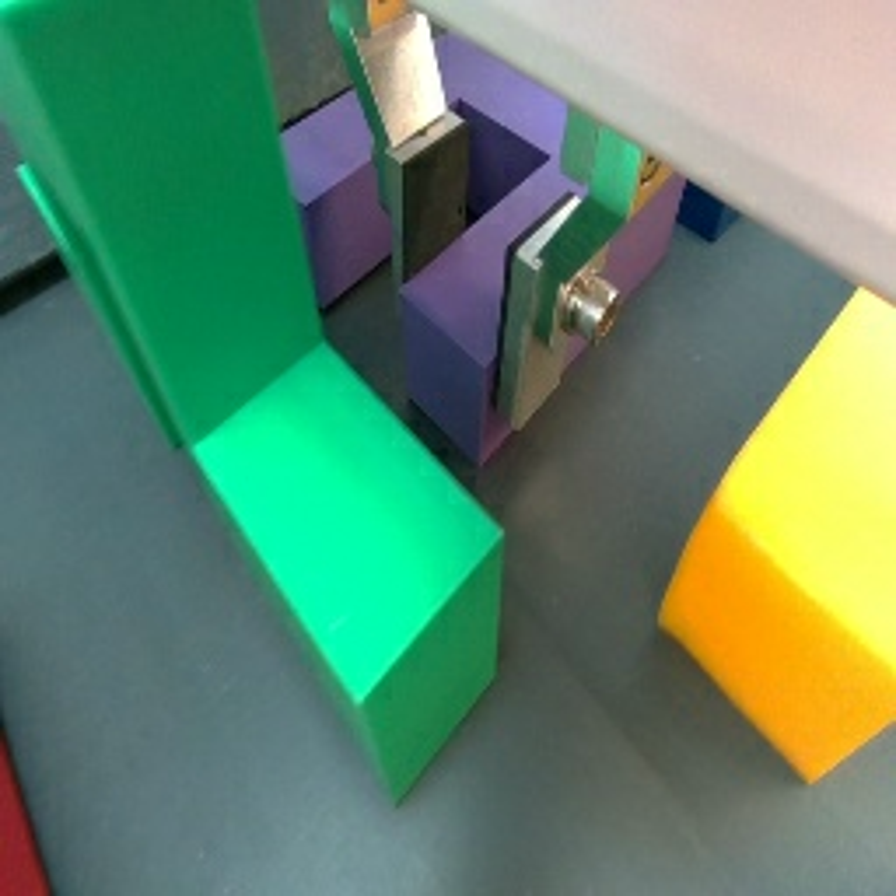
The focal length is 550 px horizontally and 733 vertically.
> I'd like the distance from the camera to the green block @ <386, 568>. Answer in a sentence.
In this image, the depth of the green block @ <386, 568> is roughly 8.6 centimeters.
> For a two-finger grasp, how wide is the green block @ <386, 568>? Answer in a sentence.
The span of the green block @ <386, 568> from edge to edge is 3.1 centimeters.
